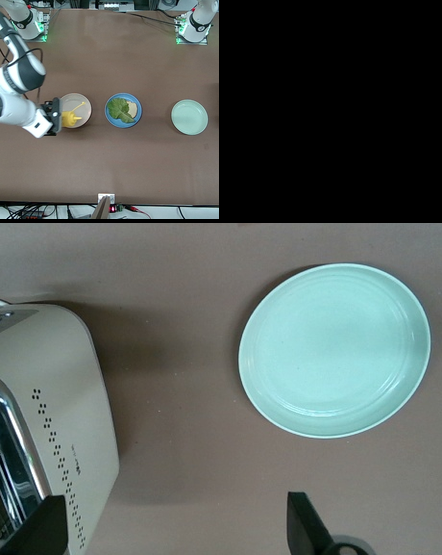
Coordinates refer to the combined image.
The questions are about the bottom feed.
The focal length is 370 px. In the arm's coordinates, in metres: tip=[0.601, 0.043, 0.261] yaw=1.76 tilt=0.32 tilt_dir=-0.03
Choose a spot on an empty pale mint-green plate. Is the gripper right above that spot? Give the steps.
Empty pale mint-green plate: at (333, 349)
Where the gripper would land: (210, 322)
Error right in the picture ≈ 0.135 m
Error up in the picture ≈ -0.028 m
Picture right, in the arm's axes = (cos(yaw), sin(yaw)) = (cos(1.76), sin(1.76)) = (-0.188, 0.982)
Picture up, in the arm's axes = (-sin(yaw), cos(yaw)) = (-0.982, -0.188)
Move = error right · picture right + error up · picture up = 0.135 · (-0.188, 0.982) + (-0.028) · (-0.982, -0.188) = (0.002, 0.138) m
New position = tip + move = (0.601, 0.043) + (0.002, 0.138) = (0.603, 0.181) m
Distance to move = √(0.002² + 0.138²) = 0.138 m
Lined up (within 0.02 m)? 0.138 ≥ 0.02, so no
